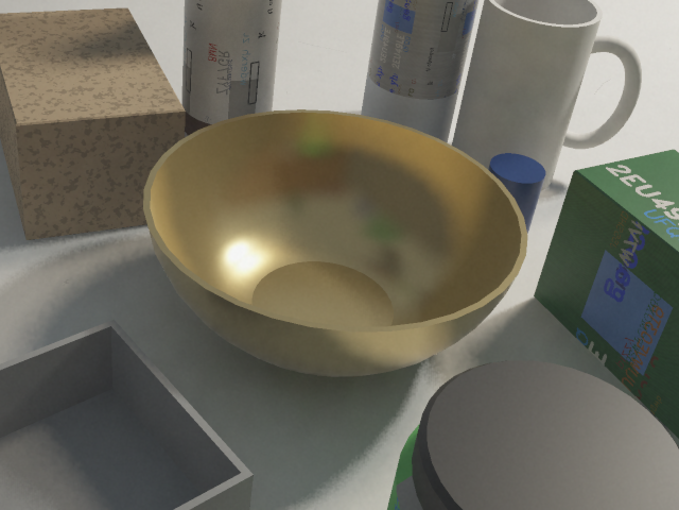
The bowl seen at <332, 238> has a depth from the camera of 51 centimetres.
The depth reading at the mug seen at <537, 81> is 54 centimetres.
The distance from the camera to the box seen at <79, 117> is 46 centimetres.
